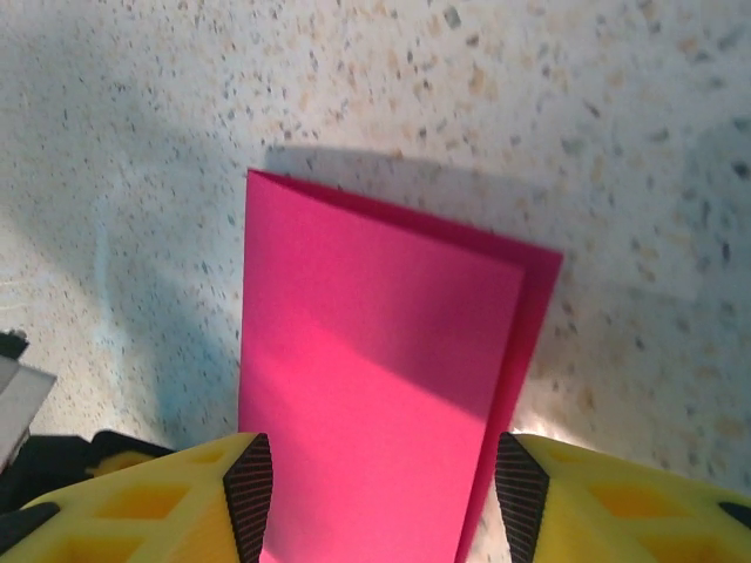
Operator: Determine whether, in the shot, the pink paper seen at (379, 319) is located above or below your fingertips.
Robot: above
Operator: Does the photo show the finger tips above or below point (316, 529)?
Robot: above
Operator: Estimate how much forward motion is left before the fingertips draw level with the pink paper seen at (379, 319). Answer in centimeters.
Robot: 3.1
